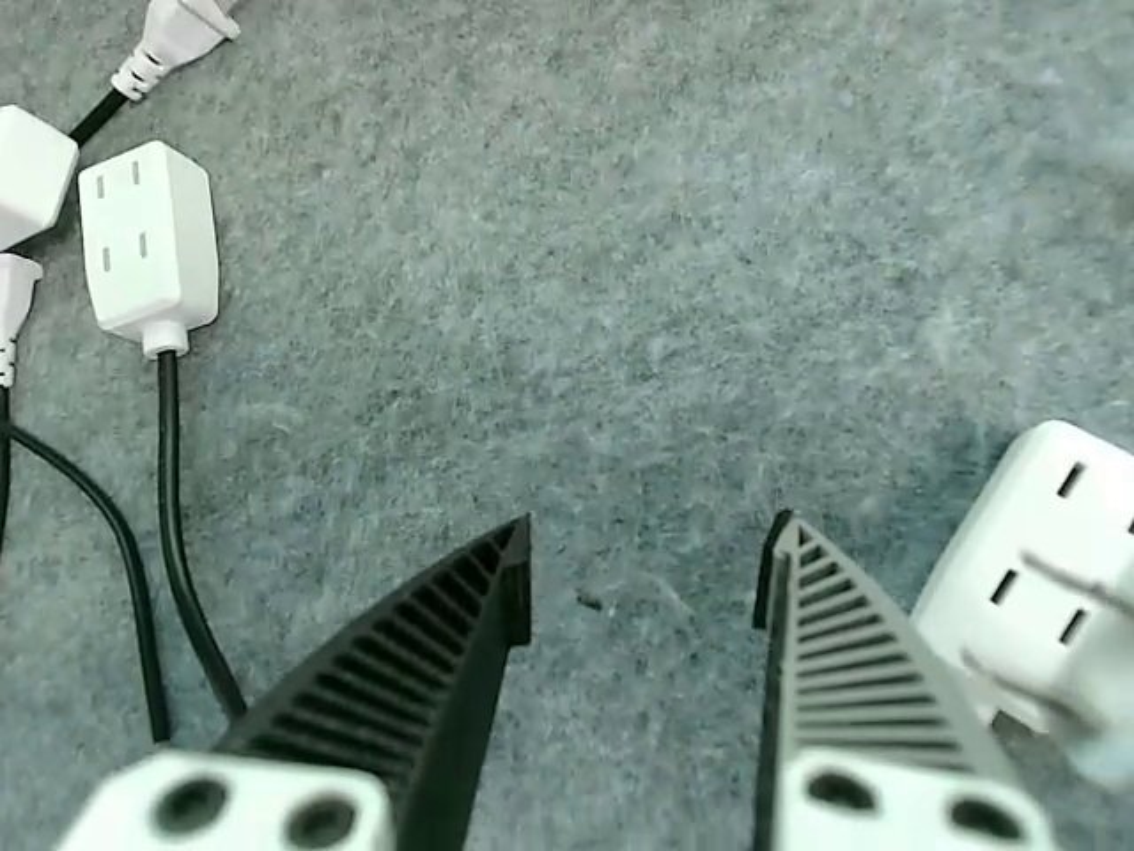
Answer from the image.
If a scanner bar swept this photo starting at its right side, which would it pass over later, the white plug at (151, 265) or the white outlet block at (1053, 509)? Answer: The white plug.
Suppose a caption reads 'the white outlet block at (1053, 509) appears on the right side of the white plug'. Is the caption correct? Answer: Yes.
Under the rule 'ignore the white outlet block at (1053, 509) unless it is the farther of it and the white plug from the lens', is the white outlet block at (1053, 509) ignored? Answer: Yes.
